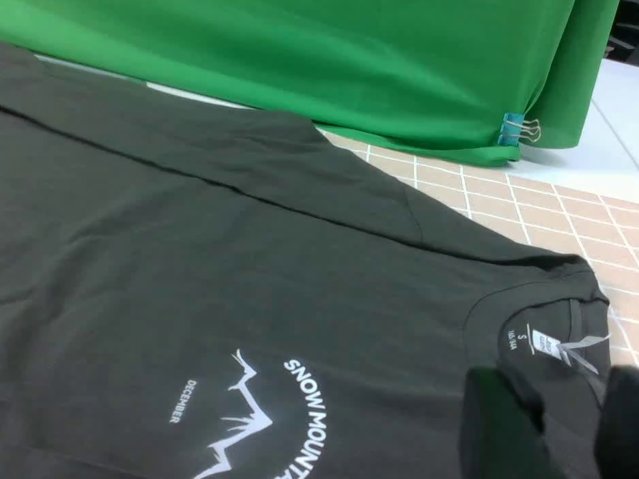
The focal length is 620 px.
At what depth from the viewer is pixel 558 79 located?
1.818ft

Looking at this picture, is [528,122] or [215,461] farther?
[528,122]

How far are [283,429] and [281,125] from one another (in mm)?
355

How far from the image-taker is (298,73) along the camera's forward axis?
0.612 metres

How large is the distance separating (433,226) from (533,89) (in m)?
0.198

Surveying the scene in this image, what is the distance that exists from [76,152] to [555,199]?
0.393 meters

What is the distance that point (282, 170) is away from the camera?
1.653ft

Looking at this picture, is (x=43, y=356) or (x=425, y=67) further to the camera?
(x=425, y=67)

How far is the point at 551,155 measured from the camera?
2.006 ft

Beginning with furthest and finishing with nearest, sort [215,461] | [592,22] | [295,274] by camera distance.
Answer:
[592,22] > [295,274] > [215,461]

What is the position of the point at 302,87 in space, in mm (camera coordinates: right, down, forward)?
(-17, -151, 619)

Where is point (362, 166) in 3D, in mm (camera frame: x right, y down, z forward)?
(36, -62, 522)

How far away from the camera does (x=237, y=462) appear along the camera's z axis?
265 millimetres

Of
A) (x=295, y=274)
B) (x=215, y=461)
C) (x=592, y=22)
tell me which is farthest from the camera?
(x=592, y=22)

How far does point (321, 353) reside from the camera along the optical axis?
32.9 cm

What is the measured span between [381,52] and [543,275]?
27.0cm

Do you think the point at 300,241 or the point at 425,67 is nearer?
the point at 300,241

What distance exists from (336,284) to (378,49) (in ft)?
0.929

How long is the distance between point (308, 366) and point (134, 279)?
0.397 feet

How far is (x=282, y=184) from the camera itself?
48.3 cm

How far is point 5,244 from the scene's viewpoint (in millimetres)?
382

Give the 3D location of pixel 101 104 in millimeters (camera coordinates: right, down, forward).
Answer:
(-204, -127, 586)

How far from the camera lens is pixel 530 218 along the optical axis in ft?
1.590
